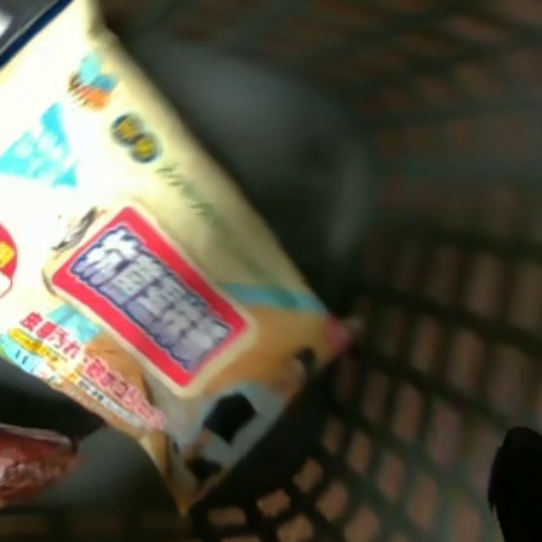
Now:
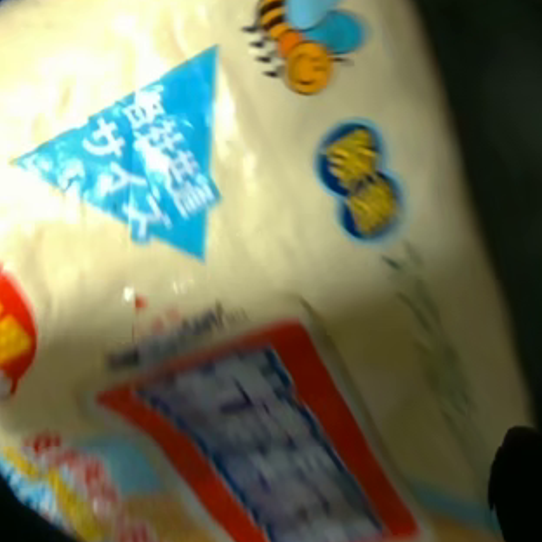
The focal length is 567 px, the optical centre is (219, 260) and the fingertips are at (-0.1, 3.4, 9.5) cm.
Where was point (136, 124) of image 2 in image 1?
[35, 139]
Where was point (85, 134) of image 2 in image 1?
[16, 149]
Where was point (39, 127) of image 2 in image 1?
out of view
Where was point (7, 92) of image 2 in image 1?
out of view
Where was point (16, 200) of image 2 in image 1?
out of view
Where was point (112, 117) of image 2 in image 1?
[24, 139]
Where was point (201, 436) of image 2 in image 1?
[109, 291]
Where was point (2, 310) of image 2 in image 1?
out of view
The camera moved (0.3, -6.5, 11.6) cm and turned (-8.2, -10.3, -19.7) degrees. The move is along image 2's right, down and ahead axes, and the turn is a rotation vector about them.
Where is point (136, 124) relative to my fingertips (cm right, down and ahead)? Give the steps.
In image 1: (35, 139)
Lens distortion: small
Corrected for the turn = (35, 139) rotated by (8.2, 10.3, 19.7) degrees = (200, 19)
Parallax in y = 19 - 124 = -105 px
Pixels from centre = 19 - 260 = -241 px
Depth = (focal length · move down - pixels from centre · move ahead) / parallax = (567 · (-6.5) - (-241) · 11.6) / (-105) = (-3685.5 - (-2795.6)) / (-105) = -889.9 / (-105) = 8.5 cm
Right of the camera = (x - centre x) · depth / focal length = (136 - 219) · 8.5 / 567 = -1.2 cm
Down from the camera = (y - centre y) · depth / focal length = (124 - 260) · 8.5 / 567 = -2.0 cm
From the fingertips = (right, down, depth) - fingertips = (-1.2, -2.0, 8.5) - (-0.1, 3.4, 9.5) = (-1.1, -5.4, -1.0) cm
Between the fingers? no
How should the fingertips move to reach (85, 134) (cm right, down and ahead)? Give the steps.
In image 1: (16, 149)
Lens distortion: small
Corrected for the turn = (16, 149) rotated by (8.2, 10.3, 19.7) degrees = (179, 23)
Parallax in y = 23 - 134 = -111 px
Pixels from centre = 23 - 260 = -237 px
Depth = (focal length · move down - pixels from centre · move ahead) / parallax = (567 · (-6.5) - (-237) · 11.6) / (-111) = (-3685.5 - (-2749.2)) / (-111) = -936.3 / (-111) = 8.4 cm
Right of the camera = (x - centre x) · depth / focal length = (85 - 219) · 8.4 / 567 = -2.0 cm
Down from the camera = (y - centre y) · depth / focal length = (134 - 260) · 8.4 / 567 = -1.9 cm
From the fingertips = (right, down, depth) - fingertips = (-2.0, -1.9, 8.4) - (-0.1, 3.4, 9.5) = (-1.9, -5.3, -1.1) cm
Between the fingers? no
